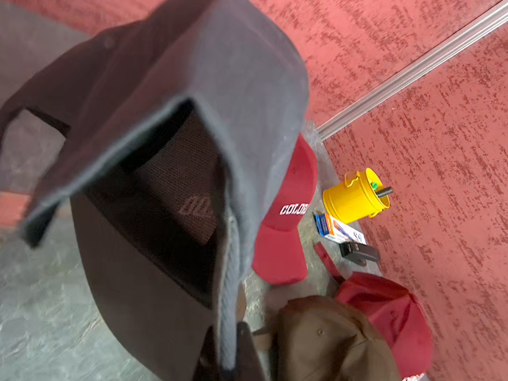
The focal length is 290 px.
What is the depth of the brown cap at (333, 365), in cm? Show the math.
Real span ≈ 14.4 cm
Opposite edges: (278, 365), (396, 365)
Span in pixels = 396 - 278 = 118 px
Depth = focal length × real span / span in pixels = 290 × 14.4 / 118 = 35.4 cm
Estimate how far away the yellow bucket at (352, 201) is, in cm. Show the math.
Real span ≈ 9.2 cm
Opposite edges: (344, 178), (363, 216)
Span in pixels = √((363 - 344)² + (216 - 178)²) = 42 px
Depth = focal length × real span / span in pixels = 290 × 9.2 / 42 = 63.5 cm
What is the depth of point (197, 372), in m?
0.07
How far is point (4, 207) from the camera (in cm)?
25.3
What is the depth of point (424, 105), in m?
0.77
